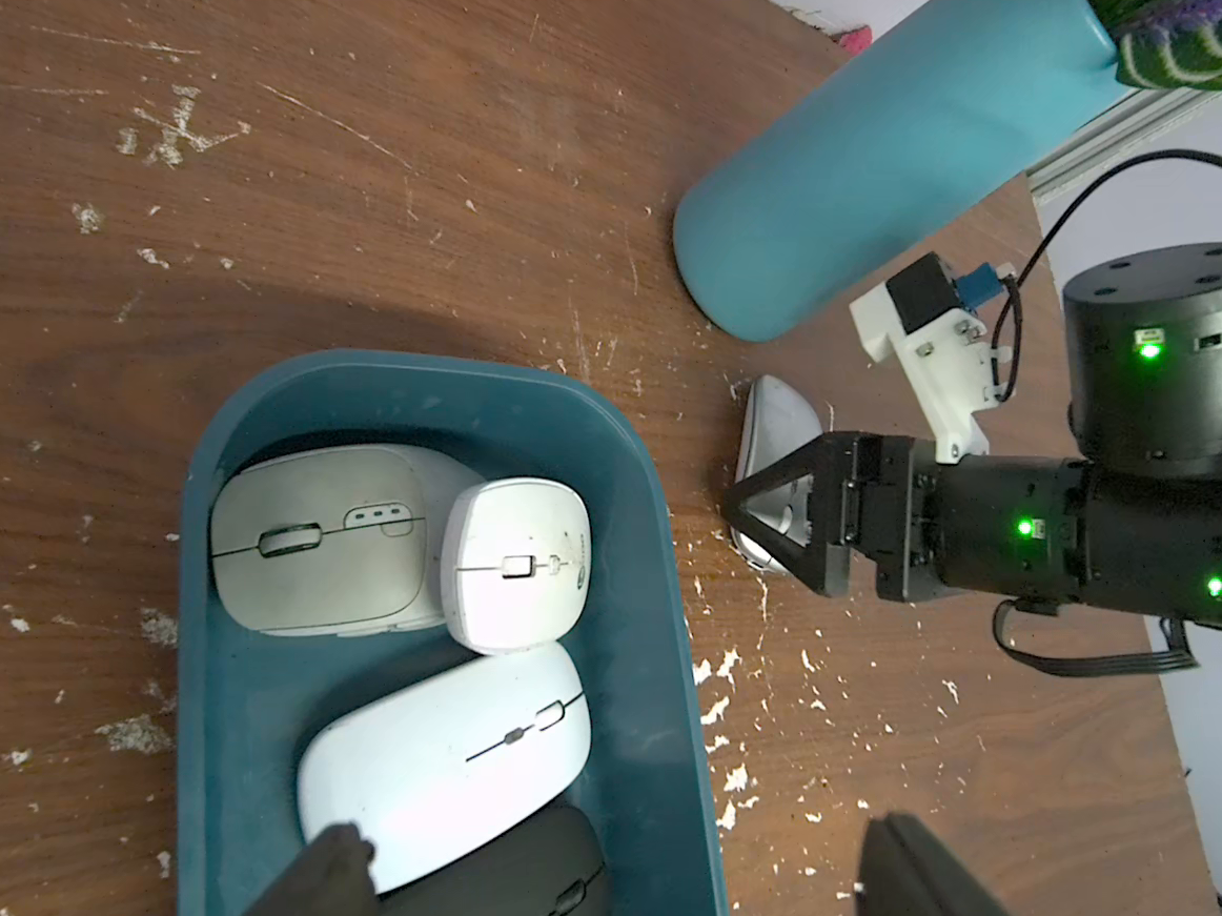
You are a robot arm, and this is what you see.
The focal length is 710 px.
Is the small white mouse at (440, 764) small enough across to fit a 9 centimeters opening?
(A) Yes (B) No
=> (A) Yes
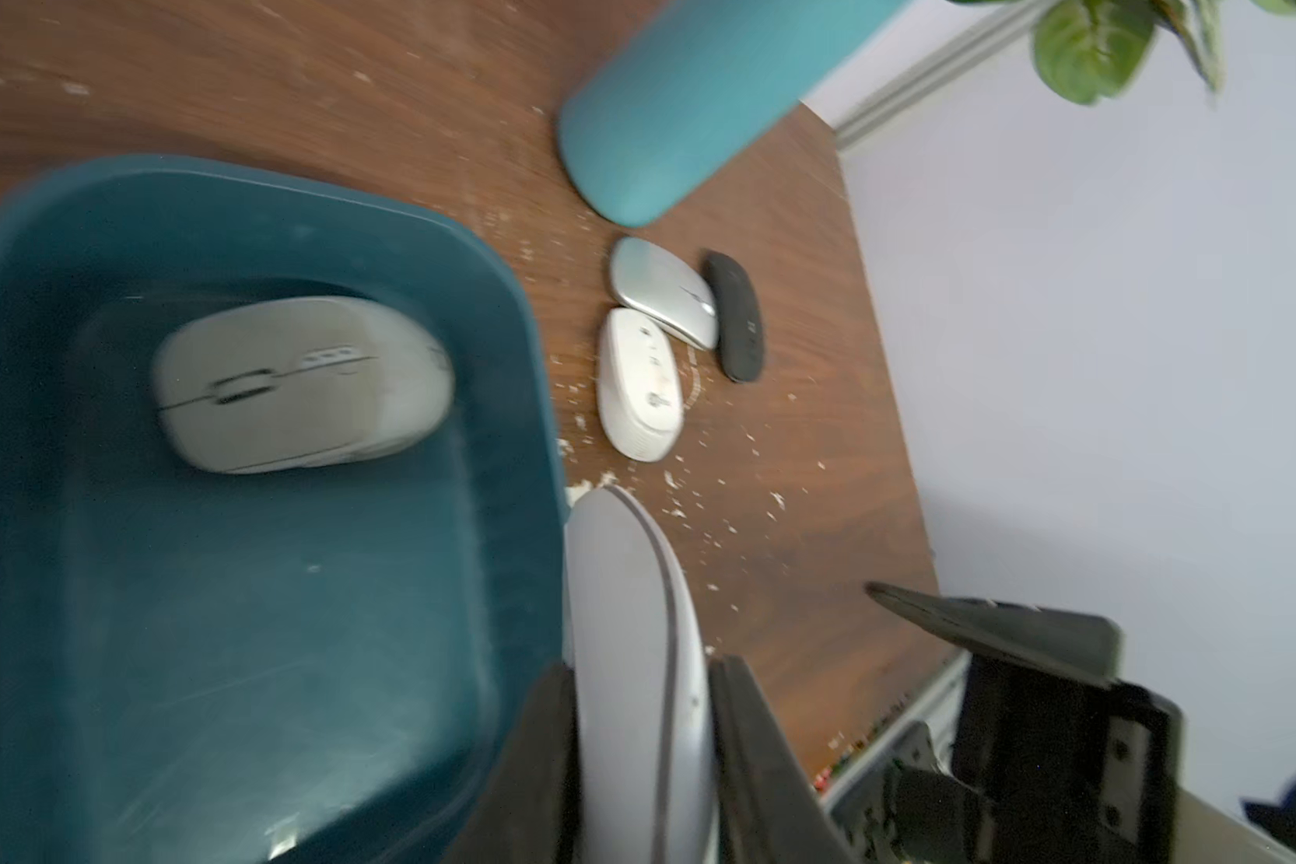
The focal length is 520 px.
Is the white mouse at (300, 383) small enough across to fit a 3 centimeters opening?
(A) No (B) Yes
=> (A) No
